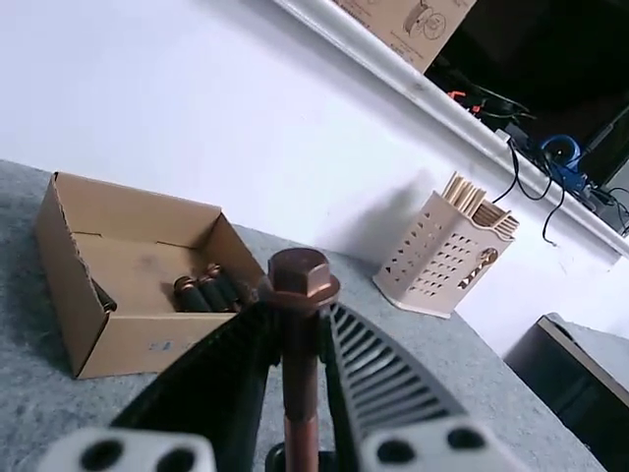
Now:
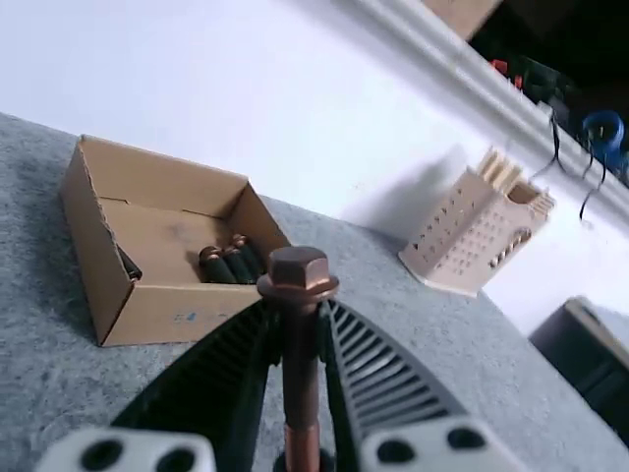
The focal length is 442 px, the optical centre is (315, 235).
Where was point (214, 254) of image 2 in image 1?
[189, 283]
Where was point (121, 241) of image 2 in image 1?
[95, 274]
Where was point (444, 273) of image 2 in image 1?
[417, 296]
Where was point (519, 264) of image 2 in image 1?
[488, 283]
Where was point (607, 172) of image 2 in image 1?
[566, 193]
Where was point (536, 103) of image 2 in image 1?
[493, 130]
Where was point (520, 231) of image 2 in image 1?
[487, 252]
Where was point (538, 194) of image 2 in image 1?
[501, 216]
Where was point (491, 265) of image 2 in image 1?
[462, 286]
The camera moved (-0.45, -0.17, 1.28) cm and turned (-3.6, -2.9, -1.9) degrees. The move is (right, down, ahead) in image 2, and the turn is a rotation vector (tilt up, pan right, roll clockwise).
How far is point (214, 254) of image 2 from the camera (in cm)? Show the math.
Match in image 1: (189, 283)
Lens distortion: small
Corrected for the turn = (189, 283) rotated by (3.6, 2.9, 1.9) degrees = (212, 251)
Disparity in y = 251 - 254 = -3 px, too small to triangulate
Estimated depth ~ 35.6 cm
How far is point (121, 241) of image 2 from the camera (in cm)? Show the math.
Match in image 1: (95, 274)
Lens distortion: small
Corrected for the turn = (95, 274) rotated by (3.6, 2.9, 1.9) degrees = (122, 239)
Disparity in y = 239 - 241 = -2 px, too small to triangulate
Estimated depth ~ 33.0 cm
